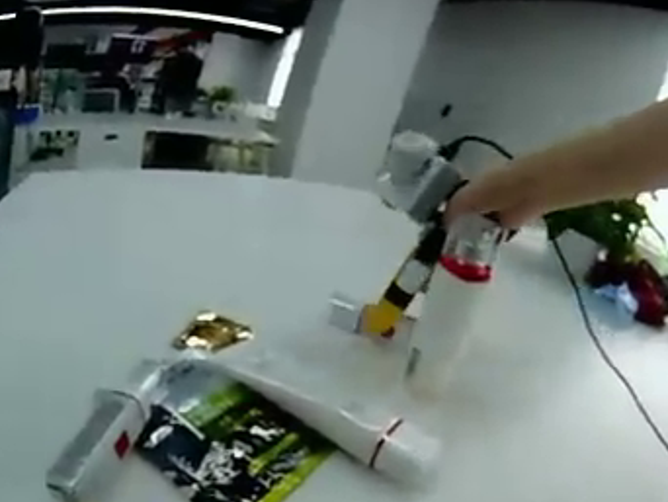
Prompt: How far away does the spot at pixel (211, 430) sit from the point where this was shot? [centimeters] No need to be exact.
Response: Close to 26 cm.

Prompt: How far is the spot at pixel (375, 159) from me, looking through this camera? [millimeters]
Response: Approximately 3081 mm.

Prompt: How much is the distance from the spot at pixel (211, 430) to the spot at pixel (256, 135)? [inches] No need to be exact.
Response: Just about 100 in.

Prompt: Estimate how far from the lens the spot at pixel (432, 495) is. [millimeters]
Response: Approximately 239 mm.

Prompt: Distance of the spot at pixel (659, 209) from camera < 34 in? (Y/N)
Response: N.

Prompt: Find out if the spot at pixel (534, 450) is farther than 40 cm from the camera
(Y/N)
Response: N.

